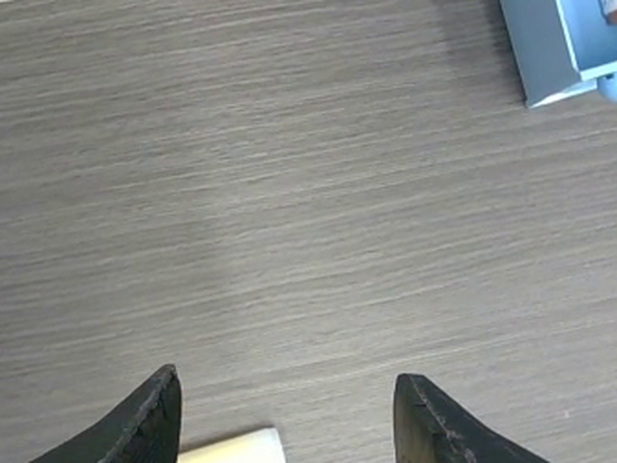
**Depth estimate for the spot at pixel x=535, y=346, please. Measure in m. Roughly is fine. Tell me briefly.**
Looks like 0.41 metres.

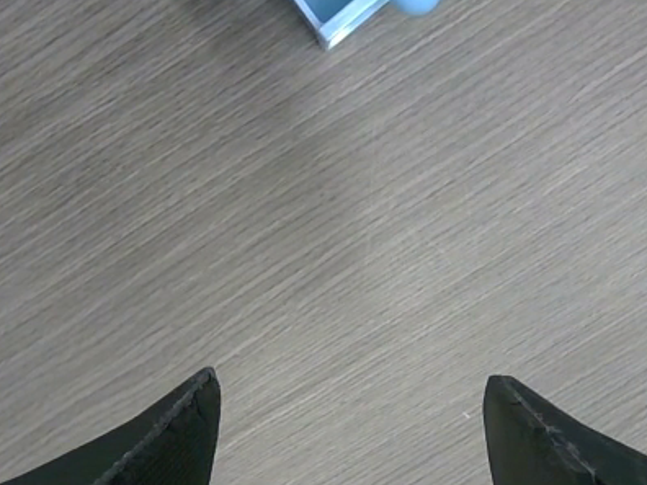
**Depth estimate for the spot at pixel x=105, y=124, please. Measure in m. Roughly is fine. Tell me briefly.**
Looks like 0.26 metres.

